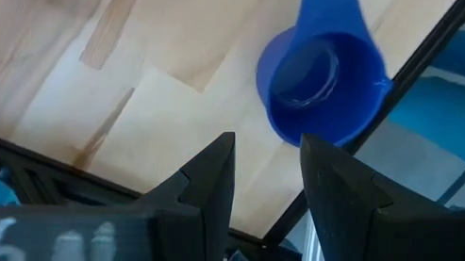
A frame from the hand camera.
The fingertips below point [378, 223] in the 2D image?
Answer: No.
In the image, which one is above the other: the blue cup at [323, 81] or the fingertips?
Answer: In the image, the blue cup at [323, 81] is above the fingertips.
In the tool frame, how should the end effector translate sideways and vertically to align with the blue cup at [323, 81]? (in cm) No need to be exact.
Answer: You'd move 5 cm right and 2 cm down.
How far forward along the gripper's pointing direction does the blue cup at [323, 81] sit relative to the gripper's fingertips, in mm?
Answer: 145 mm more.
